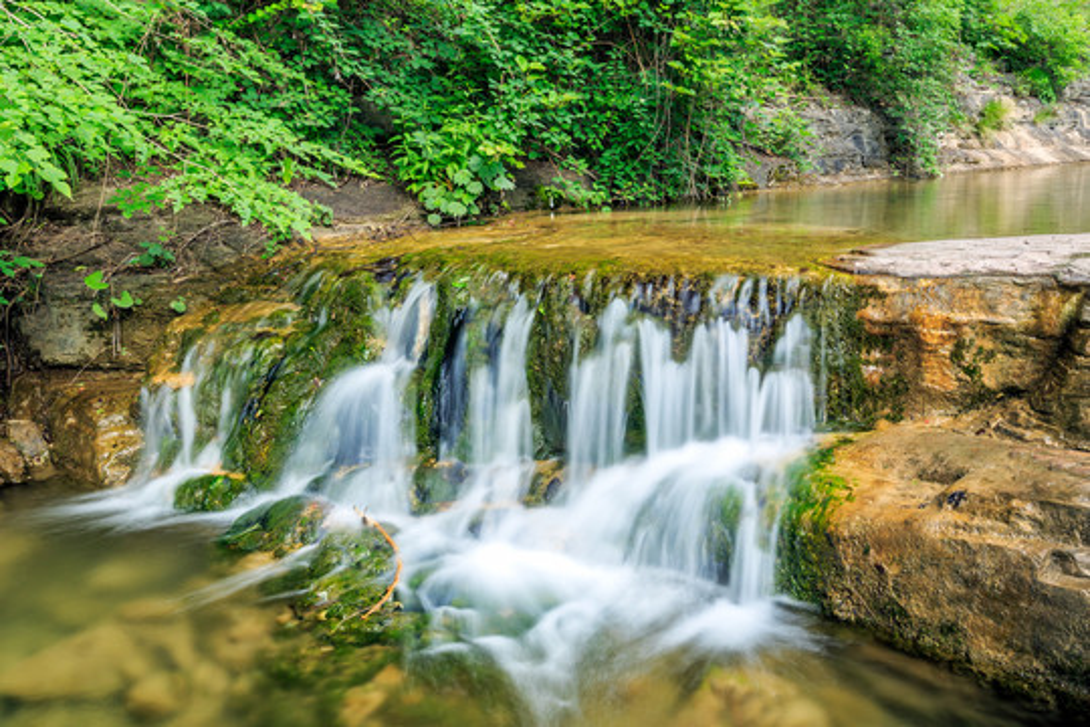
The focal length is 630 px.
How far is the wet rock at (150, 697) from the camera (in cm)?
272.1
